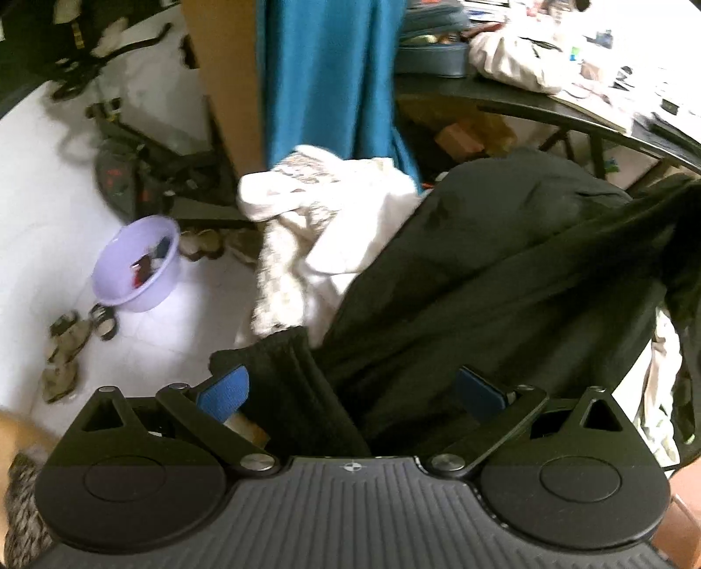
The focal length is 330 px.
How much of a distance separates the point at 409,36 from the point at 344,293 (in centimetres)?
46.7

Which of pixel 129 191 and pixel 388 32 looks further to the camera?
pixel 129 191

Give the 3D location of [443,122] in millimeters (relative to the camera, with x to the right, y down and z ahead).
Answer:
(264, -493, 847)

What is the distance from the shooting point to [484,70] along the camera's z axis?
1.486ft

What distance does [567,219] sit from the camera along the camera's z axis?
23.3cm

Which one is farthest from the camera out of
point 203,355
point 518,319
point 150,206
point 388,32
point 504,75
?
point 150,206

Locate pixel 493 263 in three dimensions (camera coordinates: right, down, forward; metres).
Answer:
(0.105, -0.020, 0.228)

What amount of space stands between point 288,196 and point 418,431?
0.334 meters

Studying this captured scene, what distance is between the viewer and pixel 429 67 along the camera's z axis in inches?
18.57

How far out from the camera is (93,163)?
3.304ft

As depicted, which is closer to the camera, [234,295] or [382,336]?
[382,336]

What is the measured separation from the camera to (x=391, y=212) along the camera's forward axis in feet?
1.194

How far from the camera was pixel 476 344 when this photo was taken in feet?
0.735

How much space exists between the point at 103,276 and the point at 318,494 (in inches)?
56.05

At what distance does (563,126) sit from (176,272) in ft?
4.045

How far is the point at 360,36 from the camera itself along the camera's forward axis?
33.5 centimetres

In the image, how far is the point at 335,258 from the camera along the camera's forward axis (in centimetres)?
33.2

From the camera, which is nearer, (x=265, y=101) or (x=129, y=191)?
(x=265, y=101)

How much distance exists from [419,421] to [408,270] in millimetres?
117

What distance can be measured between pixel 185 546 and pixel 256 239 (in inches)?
45.91

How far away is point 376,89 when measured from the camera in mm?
425

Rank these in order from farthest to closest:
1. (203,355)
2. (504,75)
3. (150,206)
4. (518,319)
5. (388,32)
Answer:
1. (150,206)
2. (203,355)
3. (504,75)
4. (388,32)
5. (518,319)

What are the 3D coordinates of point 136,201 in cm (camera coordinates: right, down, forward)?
(-89.0, -36.2, 109.3)
